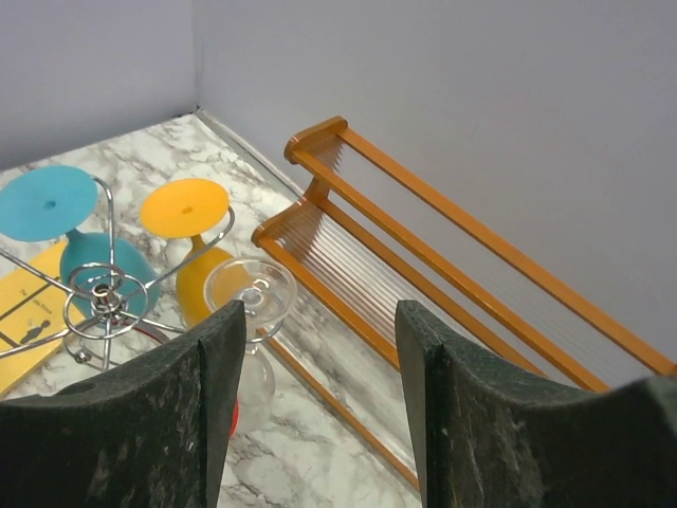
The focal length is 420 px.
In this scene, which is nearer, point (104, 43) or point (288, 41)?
point (288, 41)

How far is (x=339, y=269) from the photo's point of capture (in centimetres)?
65.9

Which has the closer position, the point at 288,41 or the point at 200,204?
the point at 200,204

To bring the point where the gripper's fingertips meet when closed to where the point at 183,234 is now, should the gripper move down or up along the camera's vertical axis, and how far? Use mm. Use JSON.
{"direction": "up", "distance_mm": 36}

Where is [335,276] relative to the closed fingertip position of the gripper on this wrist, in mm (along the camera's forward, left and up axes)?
(500, 0, -14)

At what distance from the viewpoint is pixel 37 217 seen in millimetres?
319

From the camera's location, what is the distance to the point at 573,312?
0.458 metres

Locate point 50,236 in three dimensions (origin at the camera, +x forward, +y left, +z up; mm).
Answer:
(312, 220, 15)

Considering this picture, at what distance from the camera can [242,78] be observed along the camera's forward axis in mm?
863

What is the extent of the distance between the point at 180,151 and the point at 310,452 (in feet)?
2.161

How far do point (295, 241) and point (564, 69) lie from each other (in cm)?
40.7

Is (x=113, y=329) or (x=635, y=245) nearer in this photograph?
(x=113, y=329)

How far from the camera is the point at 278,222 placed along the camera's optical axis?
59.8 cm

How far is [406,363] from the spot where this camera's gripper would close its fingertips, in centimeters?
3.7

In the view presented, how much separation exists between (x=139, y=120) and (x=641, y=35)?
3.039 ft

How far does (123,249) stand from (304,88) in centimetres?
47.9

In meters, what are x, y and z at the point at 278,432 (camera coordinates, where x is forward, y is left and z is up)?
(0.581, 0.087, -0.247)

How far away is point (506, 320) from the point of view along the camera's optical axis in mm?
417

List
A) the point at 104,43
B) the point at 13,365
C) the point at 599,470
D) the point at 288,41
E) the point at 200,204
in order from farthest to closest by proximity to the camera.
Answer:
the point at 104,43
the point at 288,41
the point at 13,365
the point at 200,204
the point at 599,470

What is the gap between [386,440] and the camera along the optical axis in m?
0.607

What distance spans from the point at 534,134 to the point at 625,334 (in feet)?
0.842

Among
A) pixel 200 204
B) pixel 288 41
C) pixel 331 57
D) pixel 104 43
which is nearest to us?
pixel 200 204

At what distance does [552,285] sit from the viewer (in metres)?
0.464

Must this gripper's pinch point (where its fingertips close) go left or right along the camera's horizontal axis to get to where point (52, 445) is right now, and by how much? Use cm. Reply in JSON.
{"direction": "left", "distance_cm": 2.8}

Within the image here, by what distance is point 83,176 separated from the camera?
1.115 ft

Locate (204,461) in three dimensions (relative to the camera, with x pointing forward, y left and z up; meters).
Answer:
(0.100, 0.033, -0.050)

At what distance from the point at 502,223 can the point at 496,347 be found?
0.180 m
